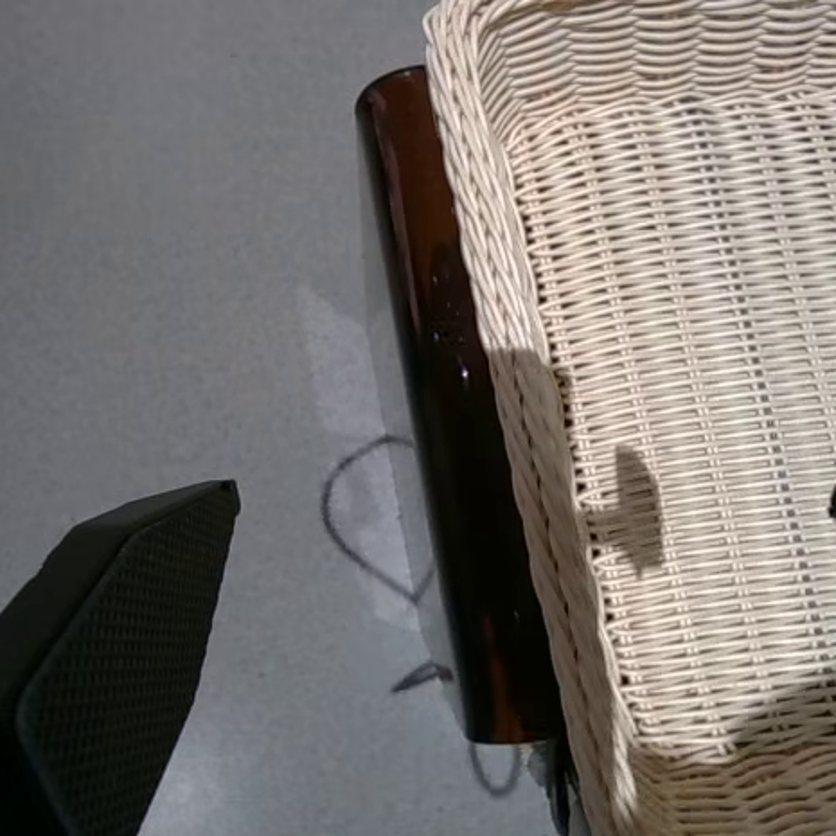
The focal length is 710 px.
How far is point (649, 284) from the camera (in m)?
0.283
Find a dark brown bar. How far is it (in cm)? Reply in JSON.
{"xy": [452, 450], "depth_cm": 28.0}
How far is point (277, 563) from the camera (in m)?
0.636
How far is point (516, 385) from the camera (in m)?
0.223
